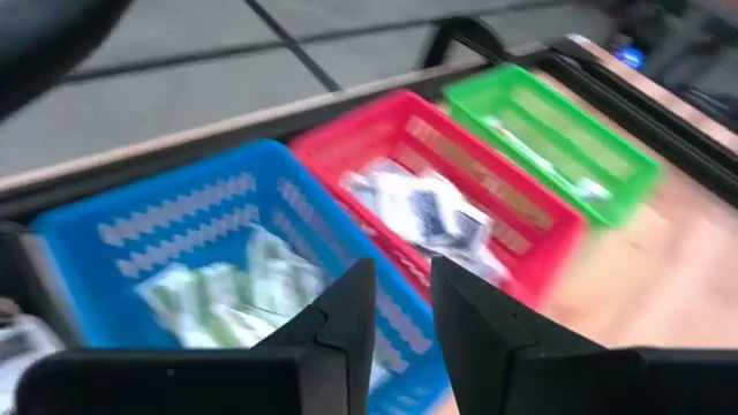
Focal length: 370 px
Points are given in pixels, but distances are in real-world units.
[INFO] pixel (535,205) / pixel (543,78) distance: 29.6cm
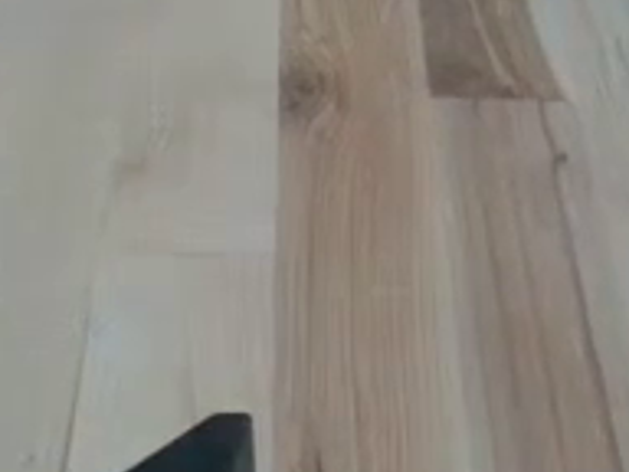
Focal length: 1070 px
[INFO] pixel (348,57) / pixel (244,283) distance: 9.2cm
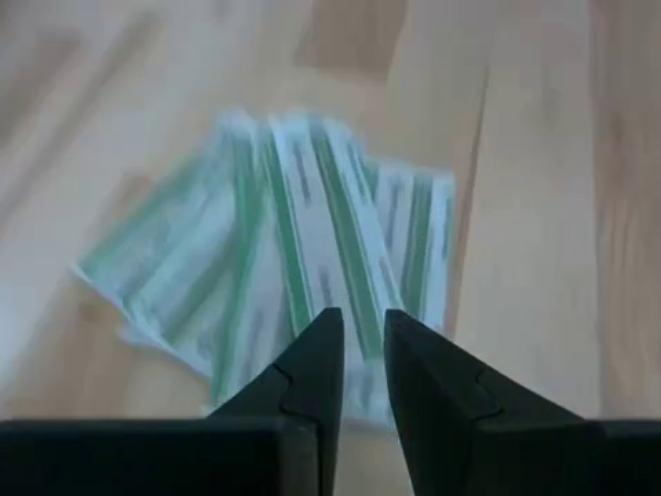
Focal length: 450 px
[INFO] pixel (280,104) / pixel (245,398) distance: 15.8cm
